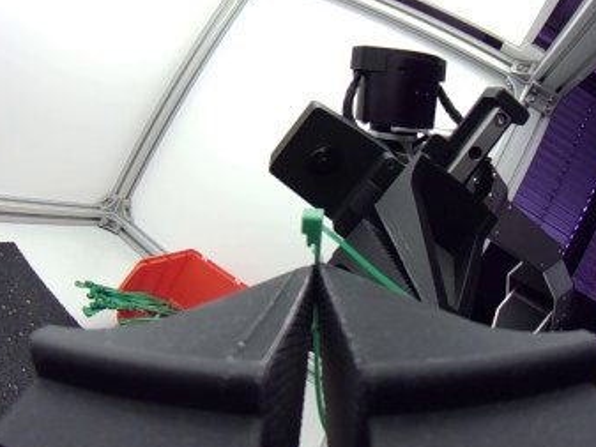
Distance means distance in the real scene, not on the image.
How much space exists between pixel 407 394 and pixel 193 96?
0.963 metres

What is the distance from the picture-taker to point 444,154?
17.7 cm

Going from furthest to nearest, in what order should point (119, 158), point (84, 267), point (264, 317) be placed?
1. point (119, 158)
2. point (84, 267)
3. point (264, 317)

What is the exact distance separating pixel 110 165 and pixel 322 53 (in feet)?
1.842

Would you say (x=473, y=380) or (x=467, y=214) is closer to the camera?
(x=473, y=380)

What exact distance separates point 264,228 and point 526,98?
61.3cm

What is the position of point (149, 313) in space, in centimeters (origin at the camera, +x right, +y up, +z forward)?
(-23.0, -14.5, 58.6)

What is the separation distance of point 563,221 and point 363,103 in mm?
2577

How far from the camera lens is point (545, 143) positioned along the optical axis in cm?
224.1

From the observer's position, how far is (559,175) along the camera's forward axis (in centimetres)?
222.0

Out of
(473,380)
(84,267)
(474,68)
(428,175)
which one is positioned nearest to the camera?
(473,380)

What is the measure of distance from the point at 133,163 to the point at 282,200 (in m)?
0.386

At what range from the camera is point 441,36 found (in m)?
0.733

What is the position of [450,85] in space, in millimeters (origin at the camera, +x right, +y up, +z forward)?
(317, 281, 756)

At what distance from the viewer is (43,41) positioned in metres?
0.539

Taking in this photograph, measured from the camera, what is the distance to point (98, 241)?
82.5 cm

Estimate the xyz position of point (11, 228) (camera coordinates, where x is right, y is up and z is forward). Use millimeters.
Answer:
(-540, -30, 620)

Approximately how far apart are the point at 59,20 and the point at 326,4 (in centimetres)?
58.6

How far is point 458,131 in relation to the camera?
0.579ft

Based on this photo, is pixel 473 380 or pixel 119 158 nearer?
pixel 473 380

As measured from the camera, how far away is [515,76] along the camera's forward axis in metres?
0.689

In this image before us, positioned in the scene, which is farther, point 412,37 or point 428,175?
point 412,37

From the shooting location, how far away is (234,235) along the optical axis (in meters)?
0.881
